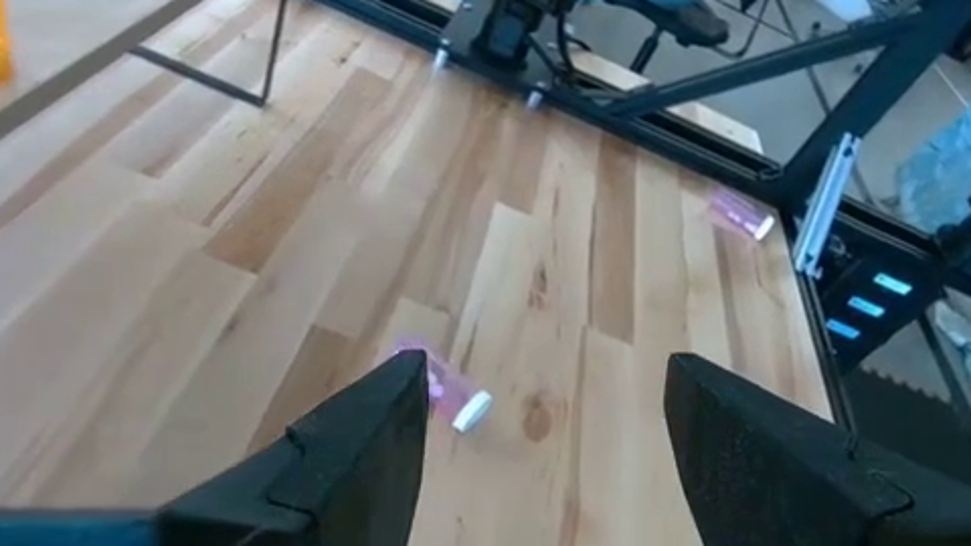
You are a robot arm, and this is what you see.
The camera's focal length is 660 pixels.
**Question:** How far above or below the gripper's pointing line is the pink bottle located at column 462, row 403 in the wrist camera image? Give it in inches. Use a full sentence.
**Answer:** According to the wrist camera, the pink bottle located at column 462, row 403 sits relative to the claw's center line at 6.4 inches down.

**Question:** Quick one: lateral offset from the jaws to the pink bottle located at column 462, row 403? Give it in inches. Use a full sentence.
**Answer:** The left-right offset of the pink bottle located at column 462, row 403 with respect to the end effector is 1.4 inches to the left.

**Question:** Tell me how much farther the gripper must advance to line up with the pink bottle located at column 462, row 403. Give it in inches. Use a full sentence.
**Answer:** The approach depth from the fingertips to the pink bottle located at column 462, row 403 is about 10.2 inches.

